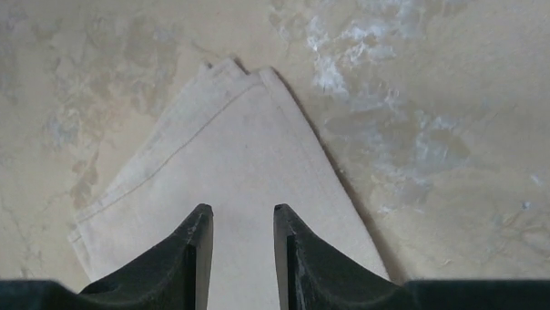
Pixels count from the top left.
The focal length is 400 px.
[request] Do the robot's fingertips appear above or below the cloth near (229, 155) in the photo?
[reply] below
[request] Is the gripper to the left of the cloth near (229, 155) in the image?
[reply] no
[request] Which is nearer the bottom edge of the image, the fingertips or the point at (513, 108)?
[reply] the fingertips
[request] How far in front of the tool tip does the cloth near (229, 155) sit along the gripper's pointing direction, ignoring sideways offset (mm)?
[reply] 110
